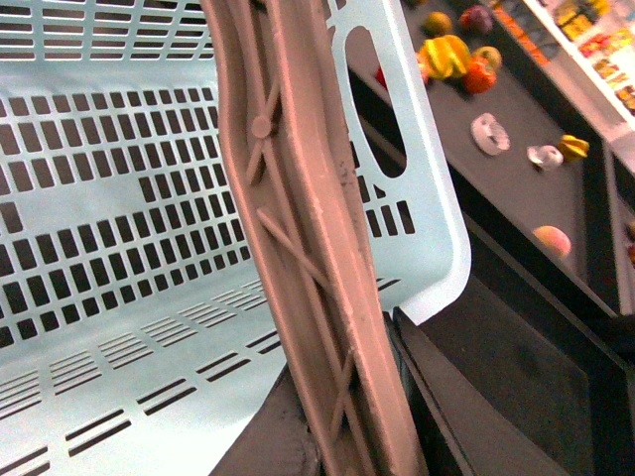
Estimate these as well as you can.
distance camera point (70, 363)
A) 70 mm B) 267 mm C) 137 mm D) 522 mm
B
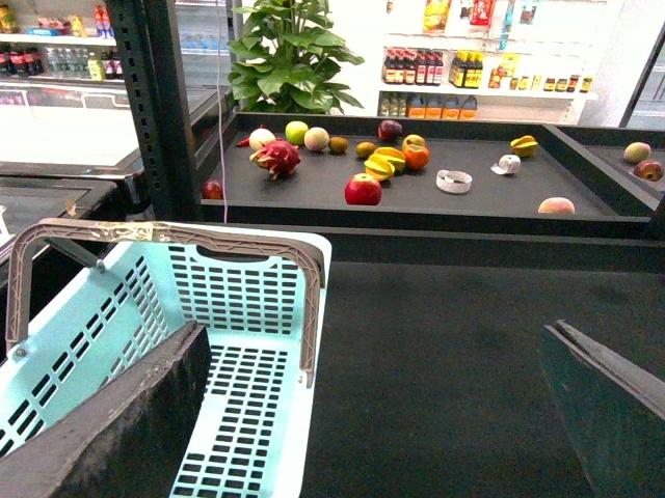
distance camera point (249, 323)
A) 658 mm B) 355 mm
A
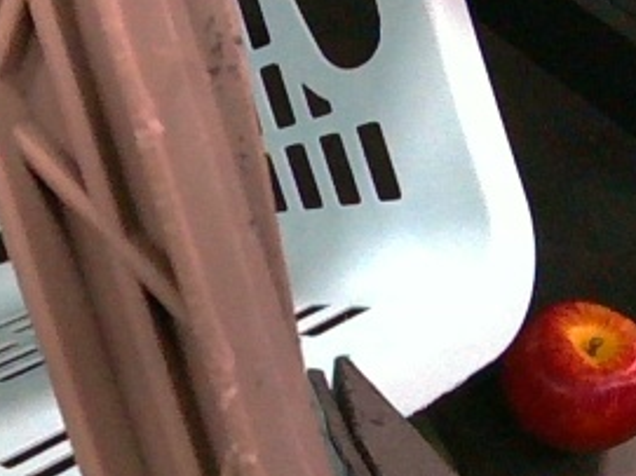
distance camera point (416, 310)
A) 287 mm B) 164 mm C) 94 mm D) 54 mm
A
